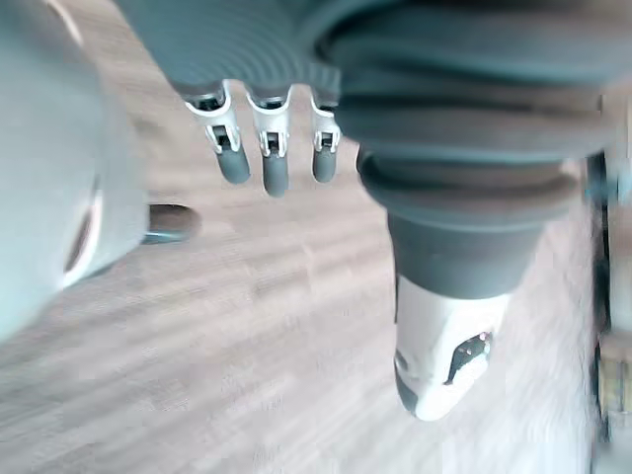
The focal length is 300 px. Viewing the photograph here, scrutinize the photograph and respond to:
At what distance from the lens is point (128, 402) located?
0.522 m

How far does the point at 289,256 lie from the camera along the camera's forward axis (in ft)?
2.342

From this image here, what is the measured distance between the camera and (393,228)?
0.127m

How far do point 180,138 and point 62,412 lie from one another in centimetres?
49.3

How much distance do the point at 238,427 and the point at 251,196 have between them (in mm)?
495

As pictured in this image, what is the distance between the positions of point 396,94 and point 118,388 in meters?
0.645

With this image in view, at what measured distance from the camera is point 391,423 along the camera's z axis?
37.52 inches

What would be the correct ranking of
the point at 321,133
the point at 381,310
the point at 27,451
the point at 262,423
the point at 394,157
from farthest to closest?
the point at 381,310 → the point at 262,423 → the point at 27,451 → the point at 321,133 → the point at 394,157

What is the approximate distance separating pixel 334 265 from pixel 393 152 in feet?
2.438

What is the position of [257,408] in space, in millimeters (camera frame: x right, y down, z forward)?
(-147, 361, 667)

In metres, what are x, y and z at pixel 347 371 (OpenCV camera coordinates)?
(0.065, 0.351, 0.835)

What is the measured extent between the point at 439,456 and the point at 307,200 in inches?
42.67

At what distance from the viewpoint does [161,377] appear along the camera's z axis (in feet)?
1.810

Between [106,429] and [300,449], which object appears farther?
[300,449]

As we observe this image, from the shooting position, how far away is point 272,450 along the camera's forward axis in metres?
0.693

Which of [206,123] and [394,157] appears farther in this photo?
[206,123]

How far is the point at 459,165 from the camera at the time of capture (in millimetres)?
61

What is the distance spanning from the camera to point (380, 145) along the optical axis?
0.060 m

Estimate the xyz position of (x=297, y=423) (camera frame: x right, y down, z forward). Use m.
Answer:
(-0.063, 0.435, 0.736)

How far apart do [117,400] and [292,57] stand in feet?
2.111

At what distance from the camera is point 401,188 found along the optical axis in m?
0.071

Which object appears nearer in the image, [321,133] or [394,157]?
[394,157]

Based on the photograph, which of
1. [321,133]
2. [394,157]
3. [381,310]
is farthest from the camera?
[381,310]
